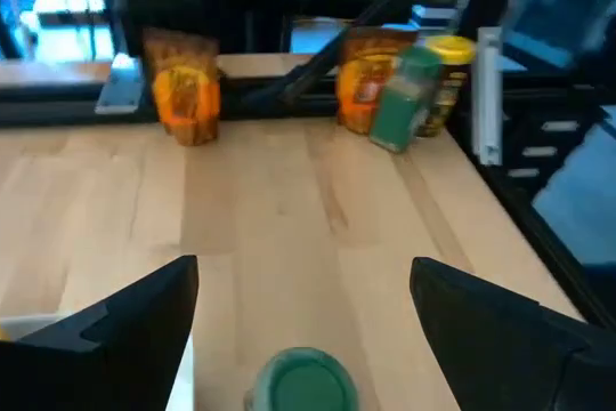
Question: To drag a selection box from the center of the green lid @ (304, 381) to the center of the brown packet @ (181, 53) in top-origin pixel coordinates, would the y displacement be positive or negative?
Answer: Negative.

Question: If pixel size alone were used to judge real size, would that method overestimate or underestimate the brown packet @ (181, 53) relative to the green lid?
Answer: Underestimate.

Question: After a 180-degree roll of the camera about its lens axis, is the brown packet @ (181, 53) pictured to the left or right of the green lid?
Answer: Right.

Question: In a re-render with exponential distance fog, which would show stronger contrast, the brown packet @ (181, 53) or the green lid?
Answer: The green lid.

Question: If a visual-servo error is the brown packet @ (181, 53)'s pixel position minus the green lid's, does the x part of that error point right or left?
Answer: Left.

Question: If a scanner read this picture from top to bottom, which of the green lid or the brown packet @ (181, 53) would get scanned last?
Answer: The green lid.

